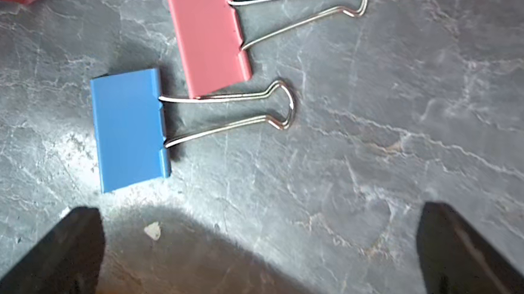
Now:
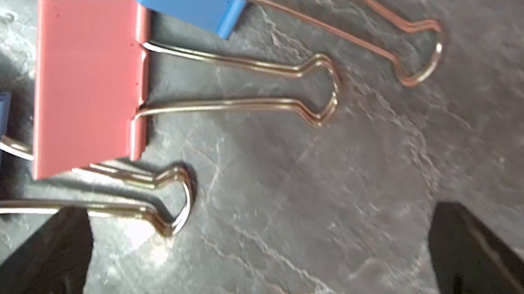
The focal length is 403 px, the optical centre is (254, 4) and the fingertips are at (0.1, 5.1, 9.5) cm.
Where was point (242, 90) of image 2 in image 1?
[302, 14]
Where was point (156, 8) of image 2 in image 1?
out of view
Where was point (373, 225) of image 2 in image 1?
[424, 74]
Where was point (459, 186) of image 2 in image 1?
[473, 25]
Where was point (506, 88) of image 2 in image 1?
out of view
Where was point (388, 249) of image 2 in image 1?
[441, 88]
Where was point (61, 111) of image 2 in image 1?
[197, 59]
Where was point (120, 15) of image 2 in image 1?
out of view
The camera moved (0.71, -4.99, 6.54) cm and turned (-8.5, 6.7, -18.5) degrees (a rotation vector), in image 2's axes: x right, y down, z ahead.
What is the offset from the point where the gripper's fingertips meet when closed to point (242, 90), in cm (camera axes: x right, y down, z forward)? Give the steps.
In image 1: (302, 14)
Lens distortion: small
Without the rotation = (302, 14) rotated by (8.5, -6.7, 18.5) degrees = (259, -38)
Disparity in y = -38 − 90 = -128 px
Pixels from centre = -38 − 4 = -42 px
Depth = (focal length × move down − pixels from centre × move ahead) / disparity = (403 × (-4.99) − (-42) × 6.54) / (-128) = (-2010.97 − (-274.68)) / (-128) = -1736.29 / (-128) = 13.6 cm
Right of the camera ≈ -0.4 cm
Down from the camera ≈ 2.7 cm
From the fingertips = (right, down, depth) − fingertips = (-0.4, 2.7, 13.6) − (0.1, 5.1, 9.5) = (-0.5, -2.4, 4.1) cm
If I closed now, would that point be between the fingertips? no
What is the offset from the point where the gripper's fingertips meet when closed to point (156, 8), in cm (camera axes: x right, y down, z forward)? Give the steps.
In image 1: out of view, so can't triangulate
Depth by eye ≈ 12.3 cm
Right of the camera = (x − centre x) × depth / focal length = (156 − 254) × 12.3 / 403 = -3.0 cm
Down from the camera = (y − centre y) × depth / focal length = (8 − 4) × 12.3 / 403 = 0.1 cm
From the fingertips = (right, down, depth) − fingertips = (-3.0, 0.1, 12.3) − (0.1, 5.1, 9.5) = (-3.1, -5.0, 2.8) cm
If I closed now, would that point be between the fingertips? no
